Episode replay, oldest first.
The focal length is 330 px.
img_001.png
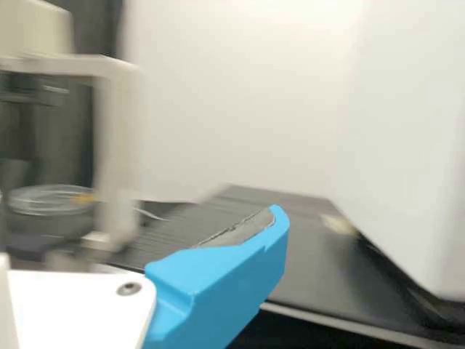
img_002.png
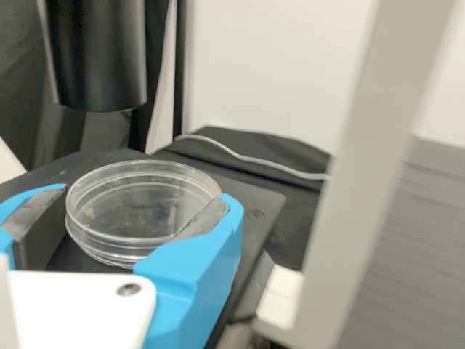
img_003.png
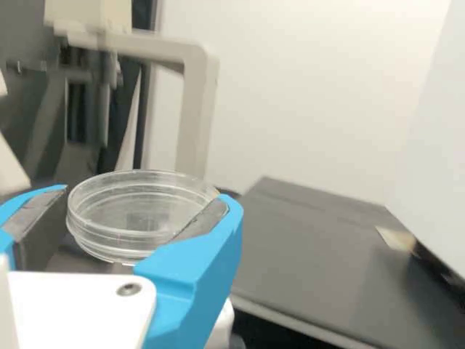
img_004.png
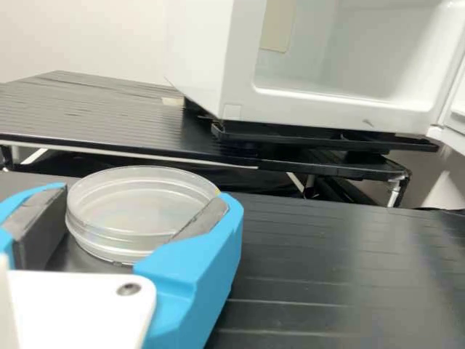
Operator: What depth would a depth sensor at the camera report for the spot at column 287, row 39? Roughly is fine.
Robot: 24 inches.
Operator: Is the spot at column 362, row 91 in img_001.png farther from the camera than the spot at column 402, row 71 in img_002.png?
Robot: Yes.
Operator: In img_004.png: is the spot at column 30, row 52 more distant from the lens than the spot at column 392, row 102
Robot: Yes.
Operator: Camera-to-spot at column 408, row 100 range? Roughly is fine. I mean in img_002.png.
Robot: 4 inches.
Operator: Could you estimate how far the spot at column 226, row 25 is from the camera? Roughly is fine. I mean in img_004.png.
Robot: 12 inches.
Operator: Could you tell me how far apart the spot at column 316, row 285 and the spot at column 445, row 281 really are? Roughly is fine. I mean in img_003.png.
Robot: 8 inches.
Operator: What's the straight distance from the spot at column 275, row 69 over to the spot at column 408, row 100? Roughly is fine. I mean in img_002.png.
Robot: 25 inches.
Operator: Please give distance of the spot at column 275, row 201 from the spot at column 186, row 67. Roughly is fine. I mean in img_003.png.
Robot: 15 inches.
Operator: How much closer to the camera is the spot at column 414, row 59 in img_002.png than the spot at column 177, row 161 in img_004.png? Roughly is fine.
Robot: 10 inches.
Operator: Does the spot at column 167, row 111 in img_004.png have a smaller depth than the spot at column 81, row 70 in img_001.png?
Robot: No.
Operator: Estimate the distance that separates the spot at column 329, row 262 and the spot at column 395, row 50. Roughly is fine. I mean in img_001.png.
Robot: 10 inches.
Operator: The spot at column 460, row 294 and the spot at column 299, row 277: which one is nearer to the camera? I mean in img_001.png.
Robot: The spot at column 460, row 294.
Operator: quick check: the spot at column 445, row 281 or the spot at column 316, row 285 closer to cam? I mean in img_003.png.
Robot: The spot at column 316, row 285.
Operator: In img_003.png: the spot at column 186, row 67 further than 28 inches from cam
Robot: No.
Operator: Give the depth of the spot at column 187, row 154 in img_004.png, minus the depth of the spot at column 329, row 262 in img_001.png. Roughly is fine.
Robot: -2 inches.
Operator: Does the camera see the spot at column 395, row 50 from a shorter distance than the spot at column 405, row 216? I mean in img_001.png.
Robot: No.
